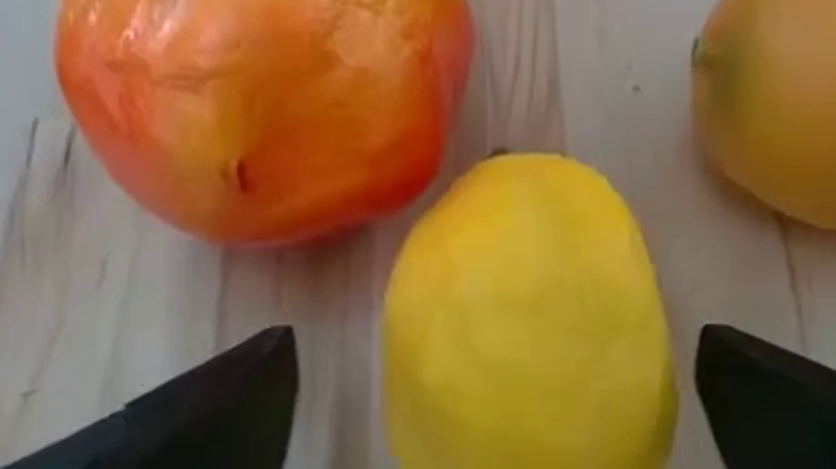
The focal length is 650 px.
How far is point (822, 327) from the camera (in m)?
0.132
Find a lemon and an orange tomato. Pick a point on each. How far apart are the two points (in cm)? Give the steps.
Lemon: at (532, 391), depth ≈ 9.0 cm
Orange tomato: at (262, 81), depth ≈ 9.7 cm
Difference across the image ≈ 5.9 cm
Depth difference = 9.7 − 9.0 = 0.7 cm
Total distance = √(difference across the image² + depth difference²) = √(5.9² + 0.7²) = 5.9 cm
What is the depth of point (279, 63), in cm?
9.7
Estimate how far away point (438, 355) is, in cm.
9.4
